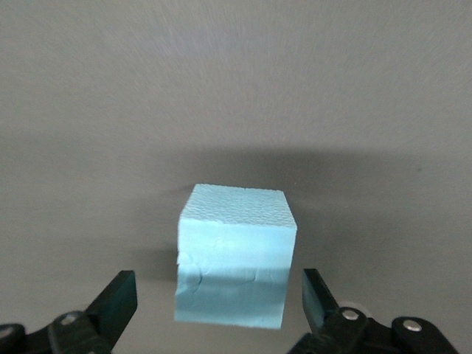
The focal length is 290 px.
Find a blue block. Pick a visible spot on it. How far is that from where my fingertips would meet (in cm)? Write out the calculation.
Where the fingertips would meet: at (220, 288), depth ≈ 16.4 cm
Blue block: at (237, 231), depth ≈ 12.3 cm
Forward = object depth - fingertip depth = 12.3 - 16.4 = -4.1 cm
Right of the fingertips ≈ 1.0 cm
Down from the fingertips ≈ -4.0 cm
Straight-line distance = sqrt(forward^2 + right^2 + down^2) = sqrt((-4.1)^2 + 1.0^2 + (-4.0)^2) = 5.8 cm
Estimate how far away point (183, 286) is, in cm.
13.0
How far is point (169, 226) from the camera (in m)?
0.192
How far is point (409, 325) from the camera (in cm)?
9.6
